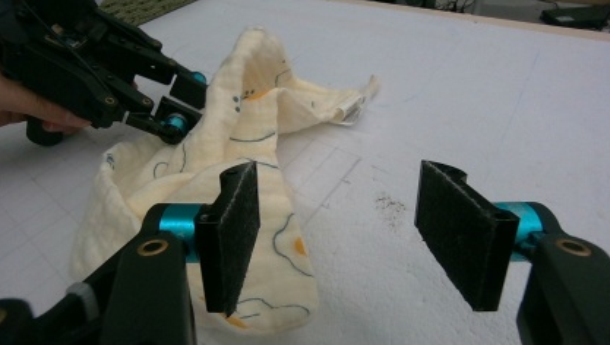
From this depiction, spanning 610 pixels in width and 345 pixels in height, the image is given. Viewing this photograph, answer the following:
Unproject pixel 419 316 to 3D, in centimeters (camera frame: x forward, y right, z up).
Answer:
(14.4, 5.2, -6.5)

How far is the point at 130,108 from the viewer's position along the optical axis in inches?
8.26

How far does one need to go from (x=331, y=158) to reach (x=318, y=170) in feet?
0.047

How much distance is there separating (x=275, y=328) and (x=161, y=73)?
0.684ft

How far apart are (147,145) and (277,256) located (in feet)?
0.443

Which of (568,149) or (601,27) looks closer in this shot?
(568,149)

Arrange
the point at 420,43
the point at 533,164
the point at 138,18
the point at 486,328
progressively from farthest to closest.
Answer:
the point at 138,18 > the point at 420,43 > the point at 533,164 > the point at 486,328

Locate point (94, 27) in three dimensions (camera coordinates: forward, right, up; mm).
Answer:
(216, -144, 100)

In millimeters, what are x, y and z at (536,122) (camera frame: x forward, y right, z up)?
(229, 168, 37)

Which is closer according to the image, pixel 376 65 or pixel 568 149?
pixel 568 149

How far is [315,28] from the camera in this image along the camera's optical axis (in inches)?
15.04

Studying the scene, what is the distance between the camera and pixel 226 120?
0.625ft

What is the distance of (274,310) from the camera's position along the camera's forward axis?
14.5 centimetres

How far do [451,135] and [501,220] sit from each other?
17.6 cm

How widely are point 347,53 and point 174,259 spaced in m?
0.311

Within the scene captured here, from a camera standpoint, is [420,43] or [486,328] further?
[420,43]

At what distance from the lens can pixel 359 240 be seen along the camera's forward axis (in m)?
0.174

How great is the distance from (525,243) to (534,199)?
137 millimetres

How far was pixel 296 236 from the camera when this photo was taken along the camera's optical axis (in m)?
0.162

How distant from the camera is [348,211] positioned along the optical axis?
0.619 feet

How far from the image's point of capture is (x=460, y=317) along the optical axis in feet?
0.465

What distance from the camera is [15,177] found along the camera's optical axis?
0.238 m

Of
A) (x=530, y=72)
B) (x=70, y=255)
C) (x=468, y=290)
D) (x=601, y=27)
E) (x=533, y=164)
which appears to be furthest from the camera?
(x=601, y=27)
